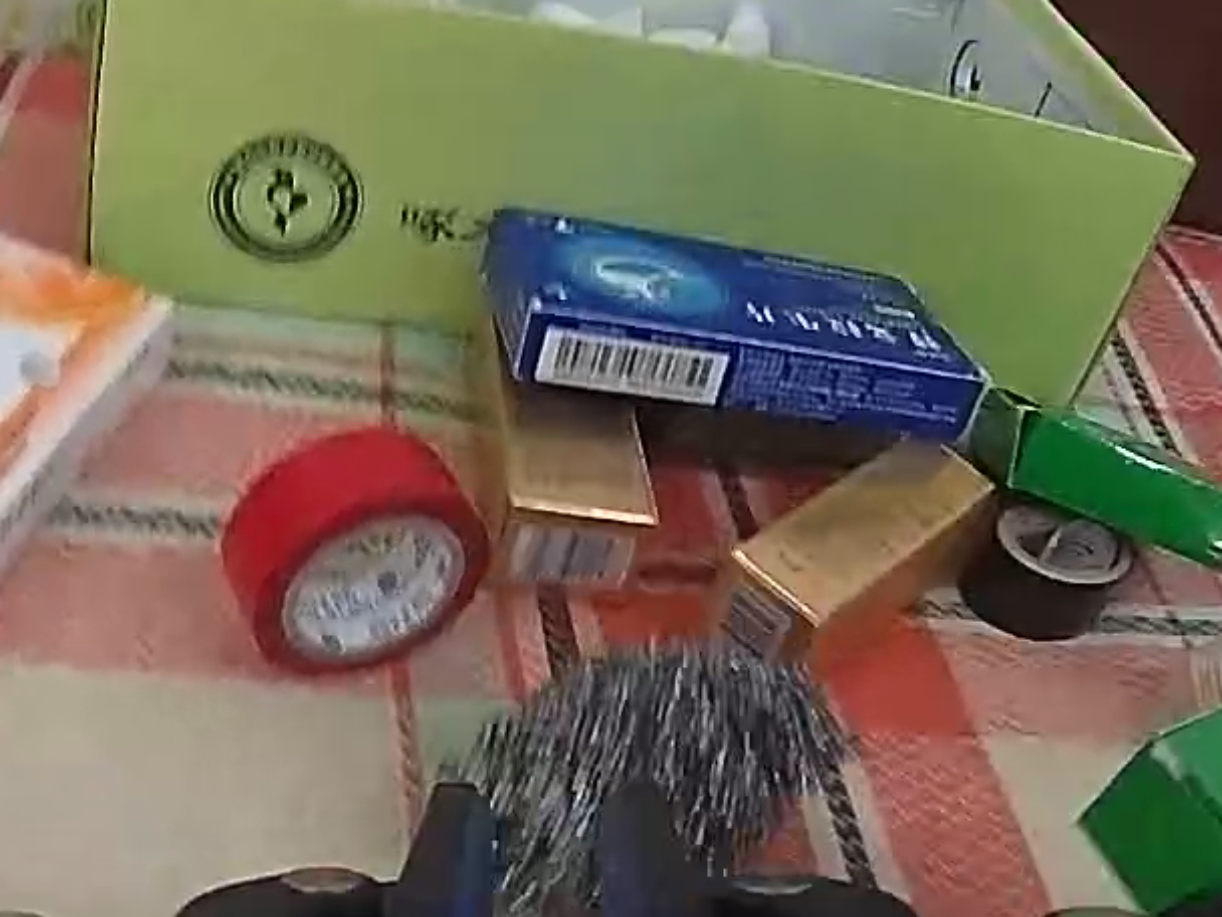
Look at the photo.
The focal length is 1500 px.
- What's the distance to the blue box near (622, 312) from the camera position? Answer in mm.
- 312 mm.
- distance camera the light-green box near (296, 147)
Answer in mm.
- 334 mm.
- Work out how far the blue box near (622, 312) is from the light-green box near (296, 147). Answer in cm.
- 8.6 cm.
